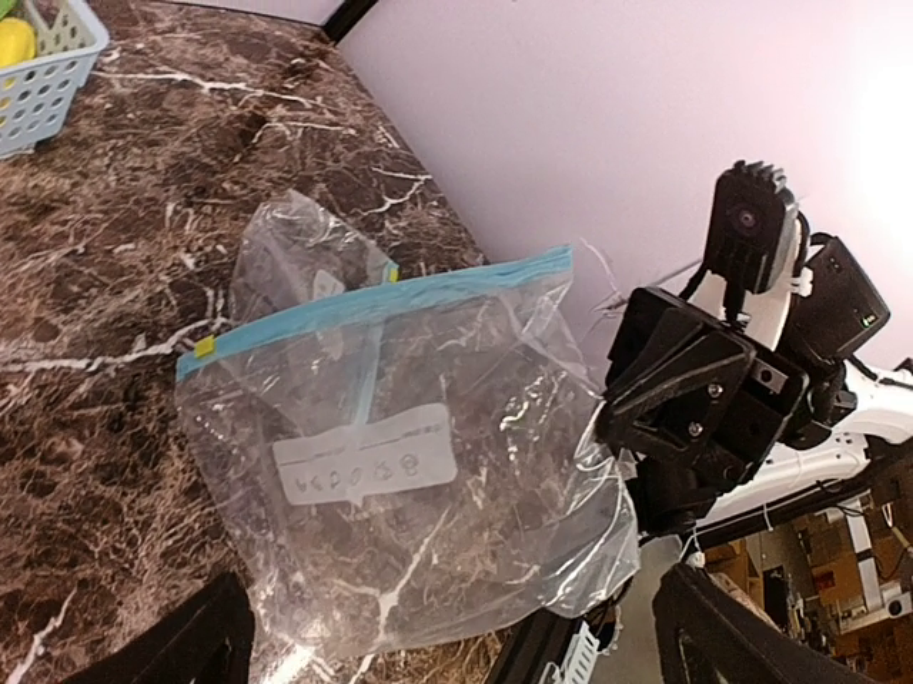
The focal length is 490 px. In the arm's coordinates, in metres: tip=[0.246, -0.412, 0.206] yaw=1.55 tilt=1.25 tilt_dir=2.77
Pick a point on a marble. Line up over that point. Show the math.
Marble: at (210, 110)
Going straight down, the gripper lands at: (182, 620)
Gap right in the picture ≈ -0.113 m (measured parallel to the ground, though from here the point appears right of the landing spot)
Gap up in the picture ≈ 0.382 m
Picture right, in the arm's axes = (cos(yaw), sin(yaw)) = (cos(1.55), sin(1.55)) = (0.021, 1.000)
Picture up, in the arm's axes = (-sin(yaw), cos(yaw)) = (-1.000, 0.021)
Move = gap right · picture right + gap up · picture up = -0.113 · (0.021, 1.000) + 0.382 · (-1.000, 0.021) = (-0.384, -0.105) m
Goal = tip + move = (0.246, -0.412) + (-0.384, -0.105) = (-0.138, -0.517) m
Length of the move = √((-0.384)² + (-0.105)²) = 0.398 m
Lined up already (within 0.02 m)? 0.398 ≥ 0.02, so no
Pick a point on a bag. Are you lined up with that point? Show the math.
Bag: at (482, 483)
Going straight down, the gripper lands at: (182, 620)
Gap right in the picture ≈ 0.057 m
Gap up in the picture ≈ 0.056 m
Picture right, in the arm's axes = (cos(yaw), sin(yaw)) = (cos(1.55), sin(1.55)) = (0.021, 1.000)
Picture up, in the arm's axes = (-sin(yaw), cos(yaw)) = (-1.000, 0.021)
Move = gap right · picture right + gap up · picture up = 0.057 · (0.021, 1.000) + 0.056 · (-1.000, 0.021) = (-0.055, 0.058) m
Goal = tip + move = (0.246, -0.412) + (-0.055, 0.058) = (0.191, -0.354) m
Length of the move = √((-0.055)² + 0.058²) = 0.080 m
Lined up (within 0.02 m)? 0.080 ≥ 0.02, so no
